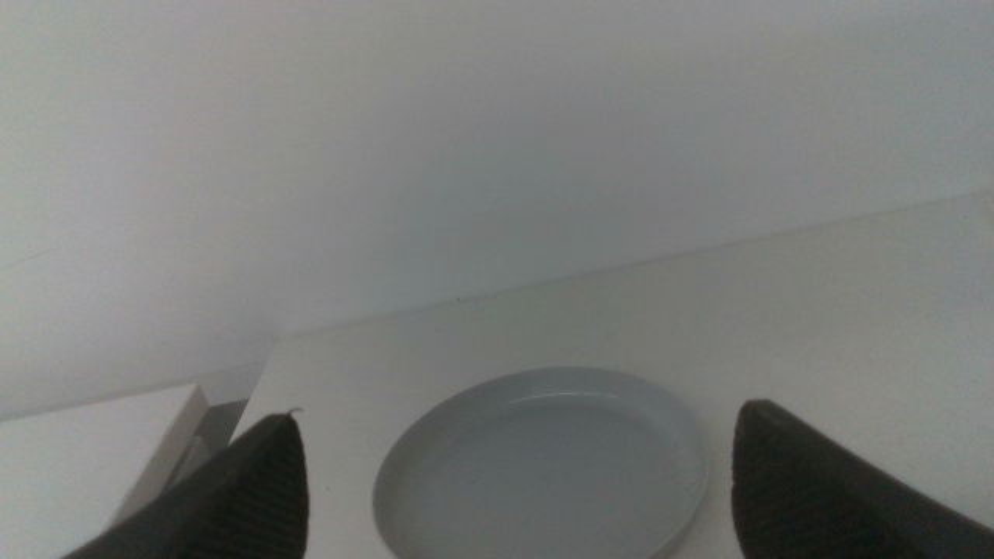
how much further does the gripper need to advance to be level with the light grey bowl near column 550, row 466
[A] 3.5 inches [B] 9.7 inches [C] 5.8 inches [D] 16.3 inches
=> [B] 9.7 inches
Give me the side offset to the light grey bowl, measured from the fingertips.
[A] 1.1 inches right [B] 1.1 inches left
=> [A] 1.1 inches right
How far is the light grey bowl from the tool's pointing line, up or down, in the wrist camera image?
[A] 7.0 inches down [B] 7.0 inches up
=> [A] 7.0 inches down
